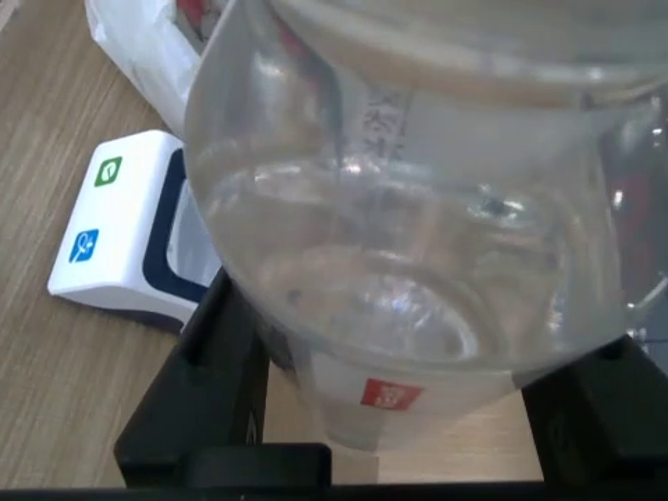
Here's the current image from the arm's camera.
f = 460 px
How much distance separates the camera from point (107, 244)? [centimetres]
Depth: 23.0 centimetres.
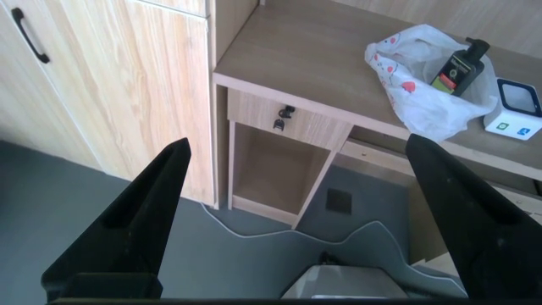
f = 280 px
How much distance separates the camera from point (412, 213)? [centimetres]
Depth: 117.2 centimetres.
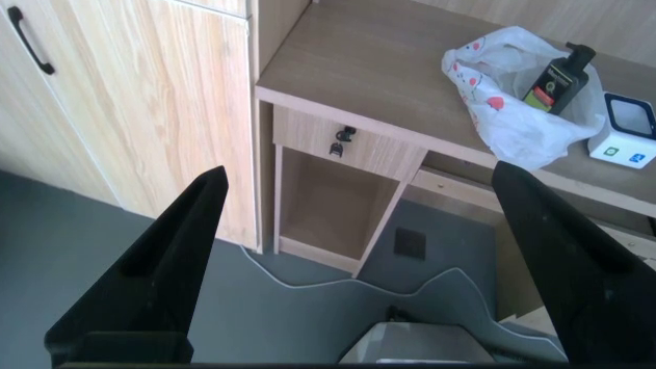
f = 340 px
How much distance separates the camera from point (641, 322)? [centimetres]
Depth: 7.2 centimetres.
